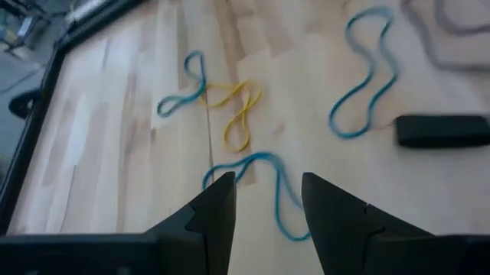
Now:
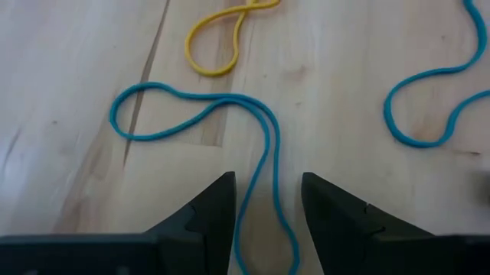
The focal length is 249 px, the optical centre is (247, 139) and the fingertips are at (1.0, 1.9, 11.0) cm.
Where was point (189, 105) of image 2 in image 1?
[235, 168]
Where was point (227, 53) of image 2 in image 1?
[243, 135]
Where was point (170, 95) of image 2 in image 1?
[225, 167]
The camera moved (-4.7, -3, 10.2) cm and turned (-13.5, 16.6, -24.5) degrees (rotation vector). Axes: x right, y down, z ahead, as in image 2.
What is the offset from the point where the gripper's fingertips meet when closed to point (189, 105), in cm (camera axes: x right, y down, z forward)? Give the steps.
In image 1: (235, 168)
Lens distortion: small, but the shift is too small to rely on once the turn is undone
Depth: about 12.3 cm
Right of the camera = (x - centre x) * depth / focal length = (189 - 247) * 12.3 / 249 = -2.9 cm
Down from the camera = (y - centre y) * depth / focal length = (105 - 139) * 12.3 / 249 = -1.7 cm
From the fingertips = (right, down, depth) - fingertips = (-2.9, -1.7, 12.3) - (1.0, 1.9, 11.0) = (-3.9, -3.6, 1.3) cm
Between the fingers? no
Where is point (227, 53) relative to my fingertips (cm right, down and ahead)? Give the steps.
In image 1: (243, 135)
Lens distortion: small
With the camera's turn undone = (243, 135) rotated by (13.5, -16.6, 24.5) degrees = (184, 57)
Disparity in x = 184 - 227 = -43 px
Pixels from centre = 184 - 247 = -63 px
Depth = (focal length * move right - pixels from centre * move ahead) / disparity = (249 * (-4.7) - (-63) * 10.2) / (-43) = (-1170.3 - (-642.6)) / (-43) = -527.7 / (-43) = 12.3 cm
Right of the camera = (x - centre x) * depth / focal length = (227 - 247) * 12.3 / 249 = -1.0 cm
Down from the camera = (y - centre y) * depth / focal length = (53 - 139) * 12.3 / 249 = -4.2 cm
From the fingertips = (right, down, depth) - fingertips = (-1.0, -4.2, 12.3) - (1.0, 1.9, 11.0) = (-2.0, -6.1, 1.3) cm
Between the fingers? no
